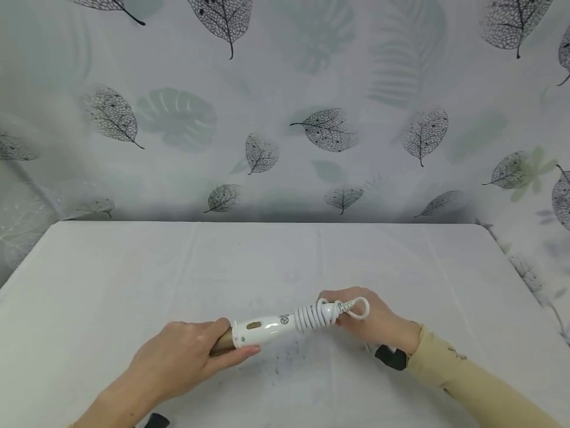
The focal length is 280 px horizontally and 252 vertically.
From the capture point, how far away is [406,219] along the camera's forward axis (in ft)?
2.464

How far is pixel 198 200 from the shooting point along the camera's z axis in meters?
0.710

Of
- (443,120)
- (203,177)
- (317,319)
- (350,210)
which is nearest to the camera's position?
(317,319)

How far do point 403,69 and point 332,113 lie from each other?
0.459 feet

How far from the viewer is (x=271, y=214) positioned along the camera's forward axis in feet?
2.461

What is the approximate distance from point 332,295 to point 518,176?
1.687 feet

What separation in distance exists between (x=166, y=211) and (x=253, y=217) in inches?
8.26

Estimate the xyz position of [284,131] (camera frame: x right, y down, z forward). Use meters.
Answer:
(-0.001, -0.180, 0.554)

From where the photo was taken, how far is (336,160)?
61.6 cm

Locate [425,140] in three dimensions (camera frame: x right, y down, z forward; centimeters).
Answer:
(27.8, -16.2, 53.4)

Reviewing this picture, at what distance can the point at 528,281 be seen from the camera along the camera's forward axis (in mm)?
542

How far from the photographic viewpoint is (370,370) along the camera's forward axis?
0.446m

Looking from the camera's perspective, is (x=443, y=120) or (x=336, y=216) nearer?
(x=443, y=120)

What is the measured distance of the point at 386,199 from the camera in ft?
2.291

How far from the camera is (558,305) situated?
0.482 m

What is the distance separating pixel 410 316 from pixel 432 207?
1.193 ft

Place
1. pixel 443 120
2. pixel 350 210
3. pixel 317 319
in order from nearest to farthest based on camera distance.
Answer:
pixel 317 319 → pixel 443 120 → pixel 350 210

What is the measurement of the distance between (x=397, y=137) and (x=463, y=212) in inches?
13.74

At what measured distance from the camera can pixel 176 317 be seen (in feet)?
1.662

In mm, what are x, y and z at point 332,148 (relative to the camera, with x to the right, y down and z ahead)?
(99, -151, 580)

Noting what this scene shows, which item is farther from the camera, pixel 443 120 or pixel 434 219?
pixel 434 219

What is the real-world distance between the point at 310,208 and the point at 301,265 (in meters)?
0.209
